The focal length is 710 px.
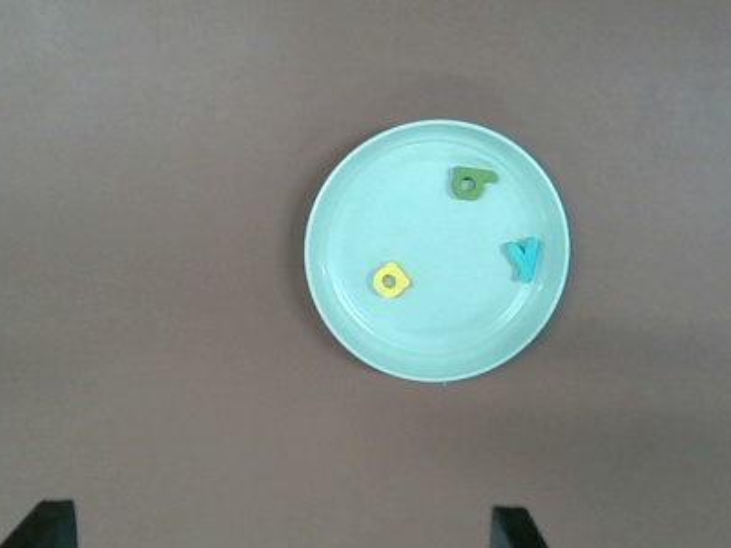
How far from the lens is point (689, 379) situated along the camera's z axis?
0.58m

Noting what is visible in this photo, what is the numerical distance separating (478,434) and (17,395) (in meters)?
0.38

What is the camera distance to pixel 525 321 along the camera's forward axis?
0.55m

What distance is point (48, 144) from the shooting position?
1.752ft

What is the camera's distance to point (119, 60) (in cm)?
52.5

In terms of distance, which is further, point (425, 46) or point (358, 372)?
point (358, 372)

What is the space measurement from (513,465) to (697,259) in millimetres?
220

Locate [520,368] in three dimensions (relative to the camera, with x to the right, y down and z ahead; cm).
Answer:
(12.4, 7.6, 57.4)

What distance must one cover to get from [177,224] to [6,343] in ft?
0.57

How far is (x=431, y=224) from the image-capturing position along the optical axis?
0.55 meters

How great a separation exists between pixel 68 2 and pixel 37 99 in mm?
76

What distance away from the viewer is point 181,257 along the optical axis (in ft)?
1.81

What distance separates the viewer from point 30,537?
5.05 inches

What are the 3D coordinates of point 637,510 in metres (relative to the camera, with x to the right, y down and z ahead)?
(0.226, 0.197, 0.597)

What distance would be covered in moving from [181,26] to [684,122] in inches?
15.32

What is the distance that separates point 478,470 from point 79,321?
1.140 ft

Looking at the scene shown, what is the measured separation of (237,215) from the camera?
0.55m

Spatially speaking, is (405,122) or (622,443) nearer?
(405,122)

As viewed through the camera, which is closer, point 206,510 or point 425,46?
point 425,46

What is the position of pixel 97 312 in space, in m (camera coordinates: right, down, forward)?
(-0.215, 0.031, 0.558)

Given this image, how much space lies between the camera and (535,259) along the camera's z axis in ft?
1.79
